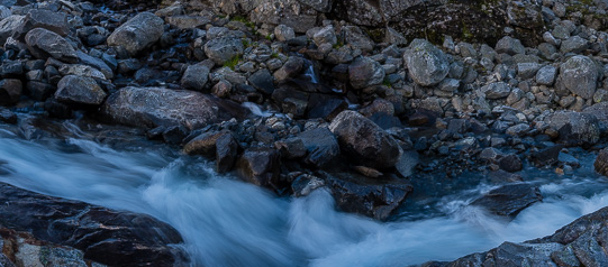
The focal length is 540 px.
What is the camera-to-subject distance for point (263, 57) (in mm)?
20995

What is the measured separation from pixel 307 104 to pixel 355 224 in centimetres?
690

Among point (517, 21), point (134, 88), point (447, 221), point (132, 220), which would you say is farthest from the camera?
point (517, 21)

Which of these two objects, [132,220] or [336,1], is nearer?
[132,220]

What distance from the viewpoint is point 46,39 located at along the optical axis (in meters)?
19.6

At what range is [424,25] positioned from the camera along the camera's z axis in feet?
73.5

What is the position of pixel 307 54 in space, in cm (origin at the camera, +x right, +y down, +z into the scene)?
(21, -316, 2144)

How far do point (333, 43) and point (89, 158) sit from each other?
10407 mm

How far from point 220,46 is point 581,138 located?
13.5m

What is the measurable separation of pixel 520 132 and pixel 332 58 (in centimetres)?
781

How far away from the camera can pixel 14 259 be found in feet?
22.2

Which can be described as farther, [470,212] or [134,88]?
[134,88]

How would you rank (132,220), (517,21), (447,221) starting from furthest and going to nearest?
(517,21)
(447,221)
(132,220)

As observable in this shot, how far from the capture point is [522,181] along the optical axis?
14905 mm

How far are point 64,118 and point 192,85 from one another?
412 cm

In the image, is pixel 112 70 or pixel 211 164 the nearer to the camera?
pixel 211 164

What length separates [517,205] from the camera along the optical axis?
13.4 metres

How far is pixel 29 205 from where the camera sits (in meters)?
10.8

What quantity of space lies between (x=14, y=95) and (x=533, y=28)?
62.7 feet

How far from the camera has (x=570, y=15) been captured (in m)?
21.9

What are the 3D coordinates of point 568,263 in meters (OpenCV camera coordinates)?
(3.61, 1.76, 7.20)

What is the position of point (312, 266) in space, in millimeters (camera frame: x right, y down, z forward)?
(254, 2812, 11966)

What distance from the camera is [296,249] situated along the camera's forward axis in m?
12.6
